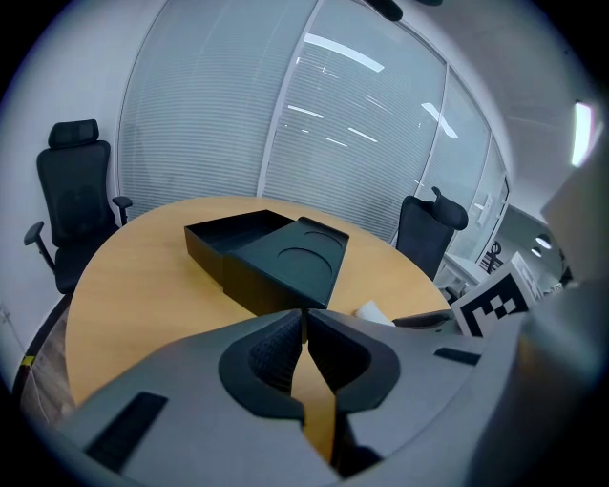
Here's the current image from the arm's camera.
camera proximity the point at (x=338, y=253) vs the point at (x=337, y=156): The point at (x=338, y=253).
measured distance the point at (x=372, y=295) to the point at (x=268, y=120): 86 centimeters.
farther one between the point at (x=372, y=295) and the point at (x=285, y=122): The point at (x=285, y=122).
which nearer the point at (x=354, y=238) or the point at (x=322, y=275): The point at (x=322, y=275).
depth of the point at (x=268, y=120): 58 centimeters.
